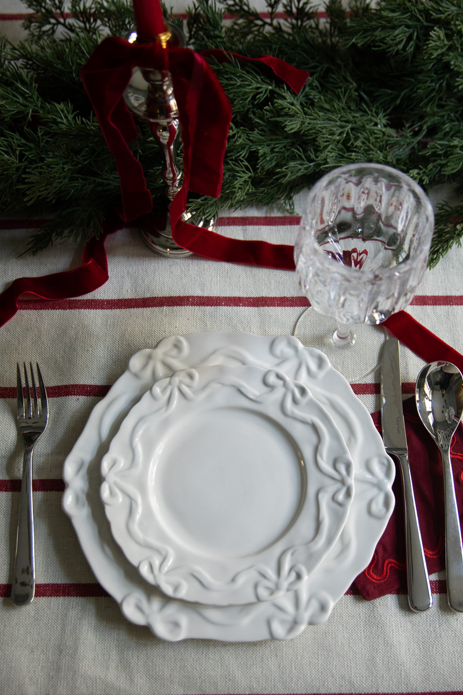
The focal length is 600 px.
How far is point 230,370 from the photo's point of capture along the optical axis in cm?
58

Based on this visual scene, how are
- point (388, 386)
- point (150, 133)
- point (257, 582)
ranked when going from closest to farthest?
1. point (257, 582)
2. point (388, 386)
3. point (150, 133)

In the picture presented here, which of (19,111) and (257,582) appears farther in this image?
(19,111)

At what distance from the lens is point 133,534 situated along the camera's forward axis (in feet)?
1.65

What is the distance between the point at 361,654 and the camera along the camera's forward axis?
50 cm

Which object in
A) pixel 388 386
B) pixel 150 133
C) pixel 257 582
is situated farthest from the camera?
pixel 150 133

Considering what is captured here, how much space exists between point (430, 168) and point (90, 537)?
21.3 inches

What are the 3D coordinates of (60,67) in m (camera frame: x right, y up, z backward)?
(-0.19, 0.31, -0.70)

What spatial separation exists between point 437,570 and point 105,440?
331 millimetres

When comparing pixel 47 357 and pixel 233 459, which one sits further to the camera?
pixel 47 357

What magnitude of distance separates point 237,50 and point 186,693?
2.28 feet

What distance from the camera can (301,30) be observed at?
75 centimetres

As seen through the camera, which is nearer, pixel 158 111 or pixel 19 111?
pixel 158 111

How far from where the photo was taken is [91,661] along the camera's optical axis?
1.67 feet

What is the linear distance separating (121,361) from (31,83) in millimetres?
317

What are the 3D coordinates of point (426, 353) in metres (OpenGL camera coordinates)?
(0.21, -0.01, -0.63)

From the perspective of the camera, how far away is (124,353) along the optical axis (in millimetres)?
638

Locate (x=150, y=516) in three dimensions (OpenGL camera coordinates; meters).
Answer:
(-0.07, -0.15, -0.52)

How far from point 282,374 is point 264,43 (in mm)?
425

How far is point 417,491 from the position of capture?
0.56m

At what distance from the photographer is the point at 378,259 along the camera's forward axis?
2.11ft

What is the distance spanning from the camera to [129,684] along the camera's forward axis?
0.50m

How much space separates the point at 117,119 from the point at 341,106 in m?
0.27
